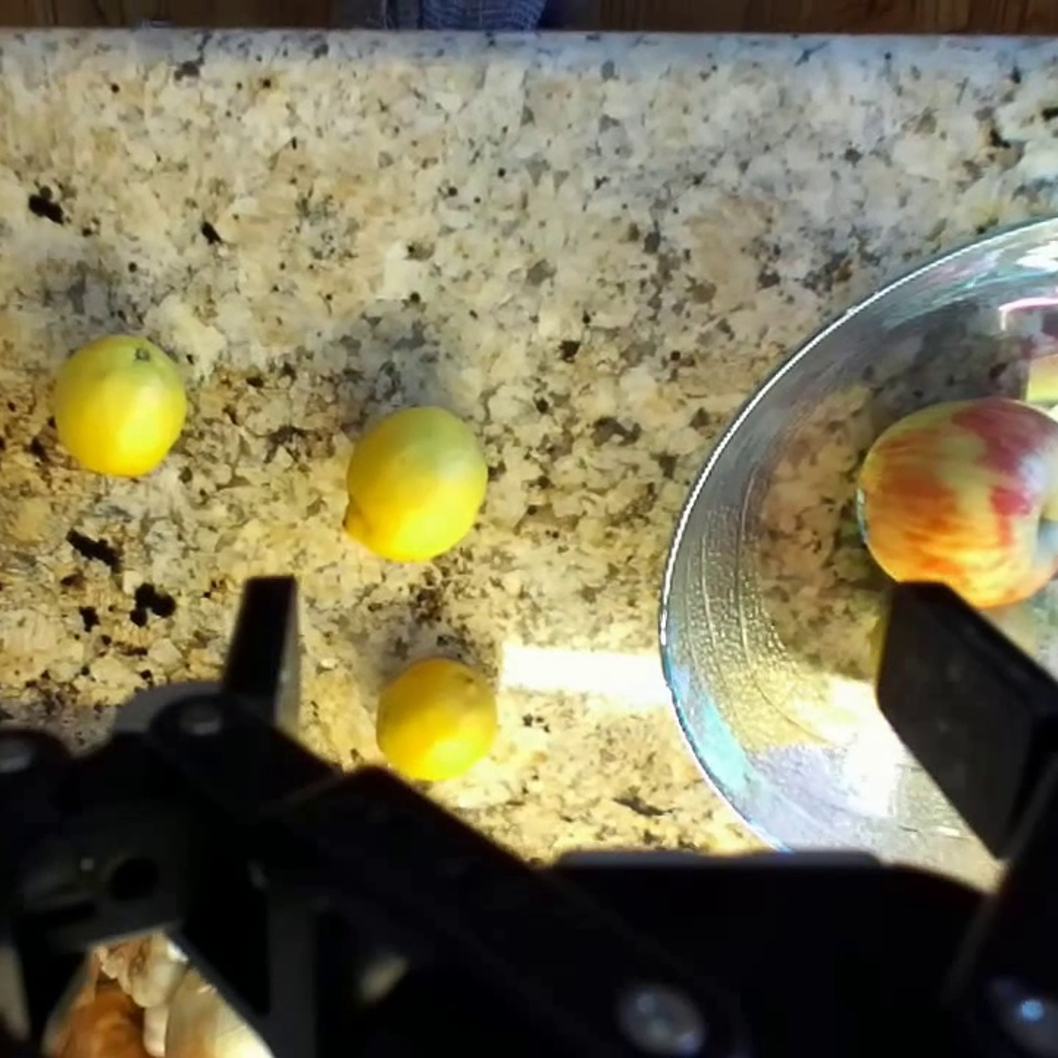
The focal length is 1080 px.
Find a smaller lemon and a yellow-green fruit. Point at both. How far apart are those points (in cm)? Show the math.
Smaller lemon: pixel (116, 398), depth ≈ 46.4 cm
Yellow-green fruit: pixel (418, 465), depth ≈ 45.5 cm
Difference across the image ≈ 13.3 cm
Depth difference = 46.4 - 45.5 = 0.9 cm
Distance = √(difference across the image² + depth difference²) = √(13.3² + 0.9²) = 13.3 cm
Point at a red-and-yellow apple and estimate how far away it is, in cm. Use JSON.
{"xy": [972, 490], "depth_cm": 39.6}
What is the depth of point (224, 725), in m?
0.12
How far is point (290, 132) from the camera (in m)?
0.46
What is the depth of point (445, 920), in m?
0.08
